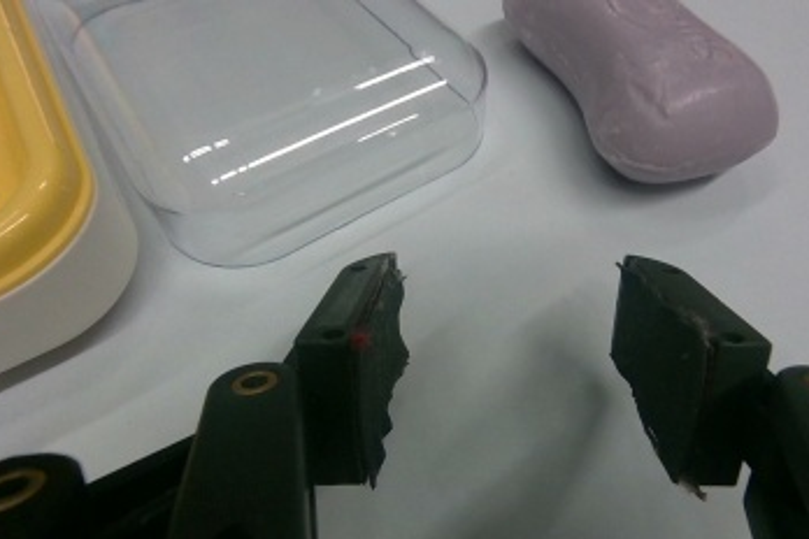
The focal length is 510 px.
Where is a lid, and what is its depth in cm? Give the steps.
Position in the image: (277, 110)
Endpoints: (110, 133), (477, 133)
Apparent span = 477 − 110 = 367 px
True span ≈ 10.7 cm
Depth = focal length × true span / apparent span = 510 × 10.7 / 367 = 14.9 cm
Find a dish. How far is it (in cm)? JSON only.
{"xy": [24, 184], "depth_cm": 9.0}
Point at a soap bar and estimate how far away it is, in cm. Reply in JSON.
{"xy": [649, 89], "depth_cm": 12.1}
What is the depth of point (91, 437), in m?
0.103
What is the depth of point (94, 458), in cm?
10.1
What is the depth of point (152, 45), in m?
0.167
